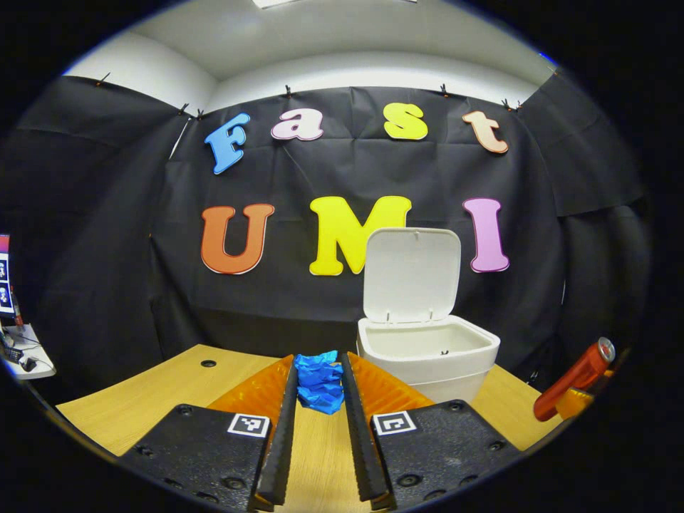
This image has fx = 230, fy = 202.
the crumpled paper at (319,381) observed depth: 12.0 cm.
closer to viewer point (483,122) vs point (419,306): Point (419,306).
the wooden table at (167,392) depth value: 33.6 cm.
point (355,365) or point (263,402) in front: Point (263,402).
